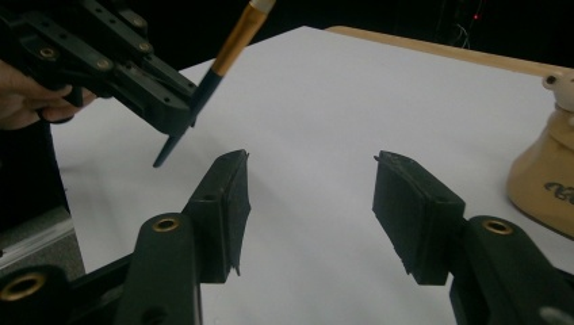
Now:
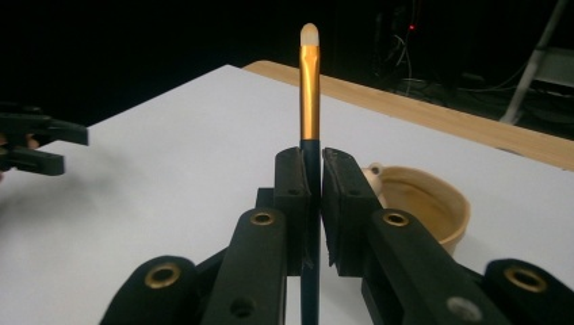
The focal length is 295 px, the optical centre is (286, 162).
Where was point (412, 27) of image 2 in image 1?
[476, 17]
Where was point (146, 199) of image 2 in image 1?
[246, 137]
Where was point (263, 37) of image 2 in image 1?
[321, 17]
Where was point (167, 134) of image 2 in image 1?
[254, 82]
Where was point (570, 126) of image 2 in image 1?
out of view
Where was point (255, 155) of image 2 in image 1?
[360, 102]
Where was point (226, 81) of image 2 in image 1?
[308, 40]
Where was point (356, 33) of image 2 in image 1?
[418, 18]
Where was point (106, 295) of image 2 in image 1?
hidden
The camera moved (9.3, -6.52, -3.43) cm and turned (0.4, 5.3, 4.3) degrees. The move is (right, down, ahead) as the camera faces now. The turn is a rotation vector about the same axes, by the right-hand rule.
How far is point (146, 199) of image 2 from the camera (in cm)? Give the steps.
Same point in image 1: (246, 137)
Lens distortion: small
With the camera's turn undone = (246, 137) rotated by (-0.4, -5.3, -4.3) degrees = (216, 143)
Disparity in x = 216 − 146 = 70 px
Pixels from centre = 216 − 286 = -70 px
Depth = (focal length × move right − pixels from centre × move ahead) / disparity = (295 × 9.3 − (-70) × (-3.43)) / 70 = (2743.5 − 240.1) / 70 = 2503.4 / 70 = 35.8 cm
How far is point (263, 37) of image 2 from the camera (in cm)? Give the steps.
Same point in image 1: (321, 17)
Lens distortion: small
With the camera's turn undone = (321, 17) rotated by (-0.4, -5.3, -4.3) degrees = (283, 19)
Disparity in x = 283 − 263 = 20 px
Pixels from centre = 283 − 286 = -3 px
Depth = (focal length × move right − pixels from centre × move ahead) / disparity = (295 × 9.3 − (-3) × (-3.43)) / 20 = (2743.5 − 10.29) / 20 = 2733.21 / 20 = 136.7 cm
